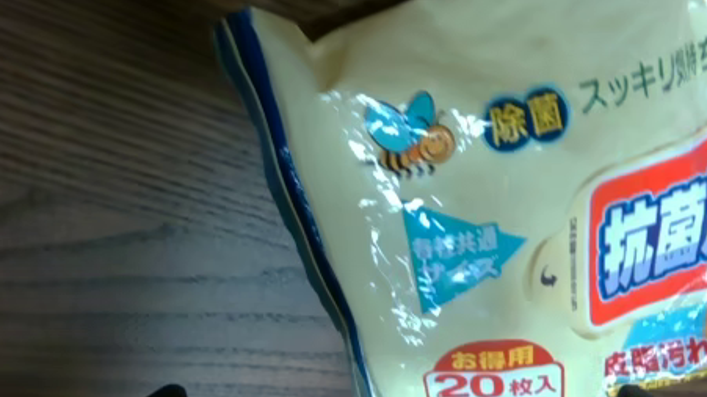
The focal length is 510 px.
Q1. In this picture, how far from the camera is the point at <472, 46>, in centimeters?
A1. 12.0 cm

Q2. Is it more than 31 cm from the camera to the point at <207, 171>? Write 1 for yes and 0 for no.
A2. 0

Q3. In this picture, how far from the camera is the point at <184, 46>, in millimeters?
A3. 126 mm

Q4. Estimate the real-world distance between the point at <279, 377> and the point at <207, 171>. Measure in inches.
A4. 3.2 in

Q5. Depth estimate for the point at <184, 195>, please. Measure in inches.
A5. 5.7 in

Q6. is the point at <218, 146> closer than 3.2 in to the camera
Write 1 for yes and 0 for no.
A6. 0

